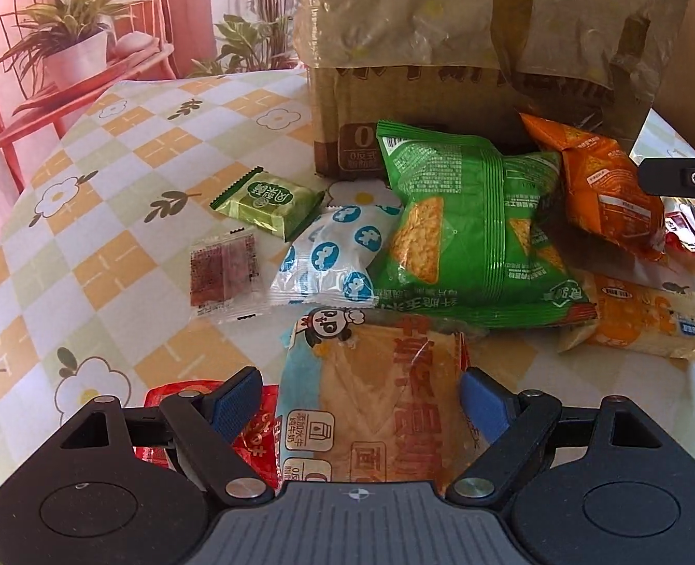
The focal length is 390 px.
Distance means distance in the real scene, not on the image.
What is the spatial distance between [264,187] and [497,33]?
189 millimetres

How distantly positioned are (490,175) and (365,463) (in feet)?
0.490

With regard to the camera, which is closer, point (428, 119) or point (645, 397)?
point (645, 397)

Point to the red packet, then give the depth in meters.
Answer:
(251, 442), 0.165 meters

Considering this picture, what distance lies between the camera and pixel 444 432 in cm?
13.6

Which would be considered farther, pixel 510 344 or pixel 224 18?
pixel 224 18

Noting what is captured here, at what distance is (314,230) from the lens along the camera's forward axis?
21.8 cm

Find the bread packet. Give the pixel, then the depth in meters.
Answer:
(378,398), 0.146 meters

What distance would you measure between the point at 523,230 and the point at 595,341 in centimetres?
8.9

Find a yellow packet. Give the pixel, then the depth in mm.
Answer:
(642, 326), 181 mm

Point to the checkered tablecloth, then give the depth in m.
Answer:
(109,181), 0.303 m

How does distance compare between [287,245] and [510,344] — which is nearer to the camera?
[510,344]

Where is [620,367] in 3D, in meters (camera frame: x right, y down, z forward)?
(0.169, 0.053, 0.193)

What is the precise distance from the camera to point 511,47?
200 millimetres

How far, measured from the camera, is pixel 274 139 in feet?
1.085

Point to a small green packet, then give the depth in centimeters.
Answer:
(269, 201), 25.3 centimeters

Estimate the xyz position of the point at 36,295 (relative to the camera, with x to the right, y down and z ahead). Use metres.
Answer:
(-0.238, 0.010, 0.226)

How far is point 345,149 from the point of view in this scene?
0.265 m

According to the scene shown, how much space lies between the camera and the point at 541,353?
0.665 feet

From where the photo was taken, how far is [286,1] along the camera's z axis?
816 mm

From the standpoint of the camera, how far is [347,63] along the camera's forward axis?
0.211 meters

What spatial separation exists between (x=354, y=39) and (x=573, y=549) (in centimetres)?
24.5

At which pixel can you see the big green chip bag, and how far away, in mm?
[466, 222], 182 mm
